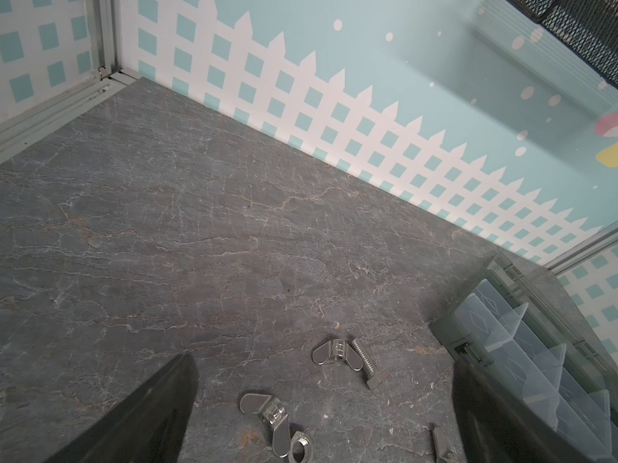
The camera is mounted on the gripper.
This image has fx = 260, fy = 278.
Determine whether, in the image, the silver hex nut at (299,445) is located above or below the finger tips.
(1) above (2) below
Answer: 2
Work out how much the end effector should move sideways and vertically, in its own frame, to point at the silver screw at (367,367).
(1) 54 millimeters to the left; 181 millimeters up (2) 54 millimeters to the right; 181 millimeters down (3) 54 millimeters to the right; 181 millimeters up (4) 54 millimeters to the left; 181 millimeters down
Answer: 2
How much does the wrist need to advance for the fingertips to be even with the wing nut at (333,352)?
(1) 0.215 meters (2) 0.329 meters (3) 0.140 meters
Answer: 3
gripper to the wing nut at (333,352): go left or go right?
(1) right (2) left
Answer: 1
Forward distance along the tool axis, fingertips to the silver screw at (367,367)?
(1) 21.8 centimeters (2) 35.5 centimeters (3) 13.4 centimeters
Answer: 3
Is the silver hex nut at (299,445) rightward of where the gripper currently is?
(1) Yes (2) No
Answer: 2
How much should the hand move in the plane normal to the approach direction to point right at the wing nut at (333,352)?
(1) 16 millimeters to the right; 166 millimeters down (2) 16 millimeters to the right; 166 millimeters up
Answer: 1
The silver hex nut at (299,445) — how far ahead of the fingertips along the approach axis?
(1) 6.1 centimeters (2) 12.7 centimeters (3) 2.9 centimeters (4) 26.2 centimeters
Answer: 1
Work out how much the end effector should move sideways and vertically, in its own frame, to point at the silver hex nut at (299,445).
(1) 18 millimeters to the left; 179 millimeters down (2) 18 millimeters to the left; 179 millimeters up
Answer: 1
